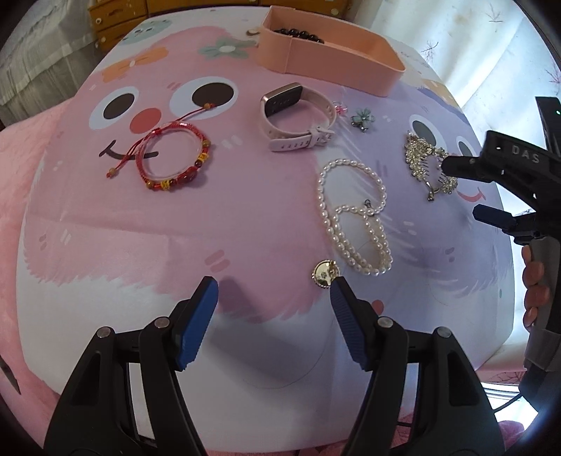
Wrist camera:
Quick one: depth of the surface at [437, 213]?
6.7 inches
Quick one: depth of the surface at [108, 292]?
4.6 inches
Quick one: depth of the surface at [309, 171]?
6.5 inches
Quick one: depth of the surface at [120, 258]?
5.0 inches
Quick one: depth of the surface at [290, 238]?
5.8 inches
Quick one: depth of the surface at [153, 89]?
7.0 inches
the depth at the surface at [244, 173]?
6.2 inches
